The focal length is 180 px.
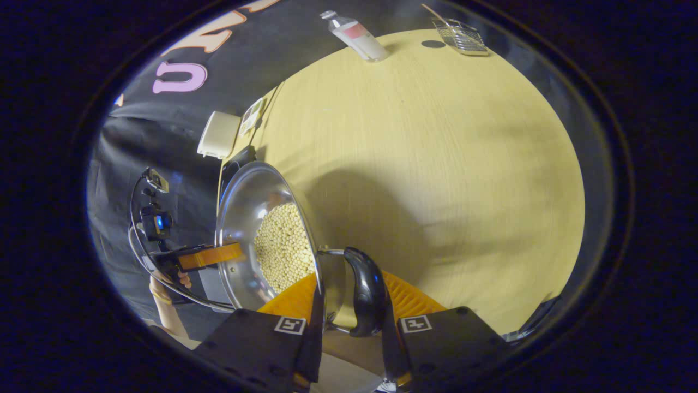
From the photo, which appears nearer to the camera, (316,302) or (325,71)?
(316,302)

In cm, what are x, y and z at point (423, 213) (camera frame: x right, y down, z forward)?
(7.1, 1.4, 15.6)

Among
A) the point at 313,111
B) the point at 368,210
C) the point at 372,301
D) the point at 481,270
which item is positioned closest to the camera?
the point at 372,301

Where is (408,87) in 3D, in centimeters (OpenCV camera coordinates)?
(7.5, -16.7, 17.2)

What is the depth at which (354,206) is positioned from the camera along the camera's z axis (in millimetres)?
199

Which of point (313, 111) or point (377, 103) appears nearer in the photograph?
point (377, 103)

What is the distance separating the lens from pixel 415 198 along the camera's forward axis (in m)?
0.162

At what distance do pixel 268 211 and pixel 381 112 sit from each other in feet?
0.782

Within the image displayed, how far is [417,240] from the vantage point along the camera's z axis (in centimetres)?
15.6

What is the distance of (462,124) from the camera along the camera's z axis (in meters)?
0.137

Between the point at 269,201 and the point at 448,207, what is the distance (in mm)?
242

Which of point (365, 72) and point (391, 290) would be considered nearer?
point (391, 290)

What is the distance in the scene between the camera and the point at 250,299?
0.698 ft

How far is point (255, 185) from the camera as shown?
224 millimetres

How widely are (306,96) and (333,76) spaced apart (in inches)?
2.79

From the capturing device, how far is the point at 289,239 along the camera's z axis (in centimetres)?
23.5

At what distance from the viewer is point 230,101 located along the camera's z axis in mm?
404

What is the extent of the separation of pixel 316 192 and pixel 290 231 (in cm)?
7.2

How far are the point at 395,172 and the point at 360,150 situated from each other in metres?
0.057

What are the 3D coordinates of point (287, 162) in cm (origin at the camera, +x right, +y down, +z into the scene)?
(-10.7, -7.5, 28.1)

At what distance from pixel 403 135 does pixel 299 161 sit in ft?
0.541

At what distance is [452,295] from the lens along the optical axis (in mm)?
125

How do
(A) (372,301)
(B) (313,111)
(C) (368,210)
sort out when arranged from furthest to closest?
(B) (313,111), (C) (368,210), (A) (372,301)
